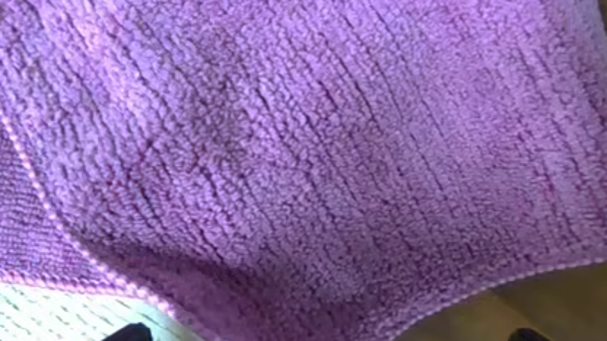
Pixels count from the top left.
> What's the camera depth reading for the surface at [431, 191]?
0.118 m
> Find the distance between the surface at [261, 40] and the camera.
0.119 m
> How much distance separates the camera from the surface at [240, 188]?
0.114 m
